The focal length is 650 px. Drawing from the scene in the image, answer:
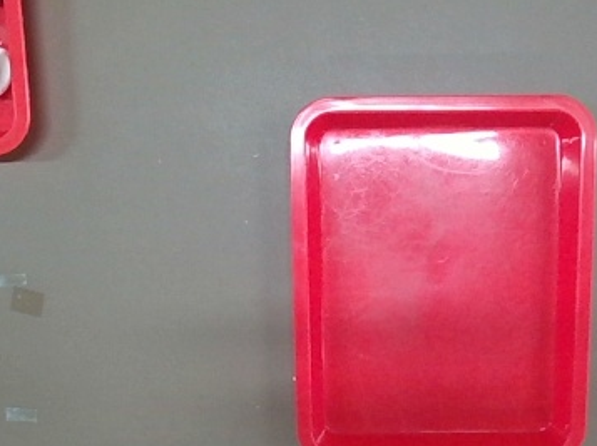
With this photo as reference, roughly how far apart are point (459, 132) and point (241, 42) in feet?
0.689

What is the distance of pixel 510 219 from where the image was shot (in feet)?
1.901

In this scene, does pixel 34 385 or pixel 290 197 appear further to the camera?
pixel 34 385

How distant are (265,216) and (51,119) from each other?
0.699ft

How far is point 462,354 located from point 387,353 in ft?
0.232

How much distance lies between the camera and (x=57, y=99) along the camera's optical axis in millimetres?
622

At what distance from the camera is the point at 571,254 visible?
1.828 feet

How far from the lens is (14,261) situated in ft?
2.074

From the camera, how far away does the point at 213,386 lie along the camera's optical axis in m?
0.616

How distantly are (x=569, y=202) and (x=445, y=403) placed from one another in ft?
0.714

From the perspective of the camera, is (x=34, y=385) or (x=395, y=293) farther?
(x=34, y=385)

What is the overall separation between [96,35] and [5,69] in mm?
83

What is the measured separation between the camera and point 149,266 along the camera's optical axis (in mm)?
619

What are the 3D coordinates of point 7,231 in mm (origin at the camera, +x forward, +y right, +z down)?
(632, -269, 10)

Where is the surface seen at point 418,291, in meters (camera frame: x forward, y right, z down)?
(0.591, 0.112, 0.064)

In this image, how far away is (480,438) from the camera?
0.581 meters

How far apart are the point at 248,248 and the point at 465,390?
0.244 meters

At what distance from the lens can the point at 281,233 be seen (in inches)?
23.79

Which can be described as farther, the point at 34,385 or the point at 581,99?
the point at 34,385

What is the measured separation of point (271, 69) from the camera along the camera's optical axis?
60.0 centimetres

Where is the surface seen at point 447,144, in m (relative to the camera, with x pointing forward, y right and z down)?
(0.585, 0.135, -0.070)
